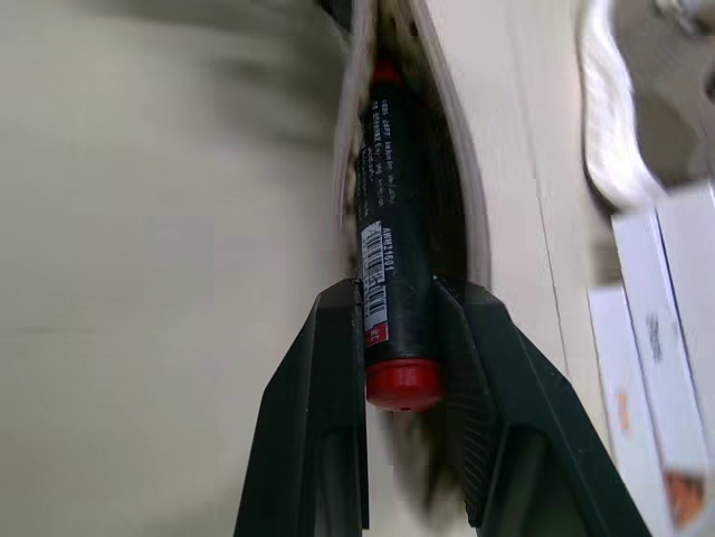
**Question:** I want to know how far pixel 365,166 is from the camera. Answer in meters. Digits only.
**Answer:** 0.114

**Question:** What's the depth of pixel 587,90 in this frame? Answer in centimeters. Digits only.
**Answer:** 38.9

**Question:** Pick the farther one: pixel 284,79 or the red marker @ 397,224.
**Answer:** pixel 284,79

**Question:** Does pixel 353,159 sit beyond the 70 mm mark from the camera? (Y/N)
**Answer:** Y.

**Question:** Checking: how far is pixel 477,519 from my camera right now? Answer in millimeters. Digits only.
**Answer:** 69

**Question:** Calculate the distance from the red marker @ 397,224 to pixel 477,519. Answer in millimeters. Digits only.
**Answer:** 61

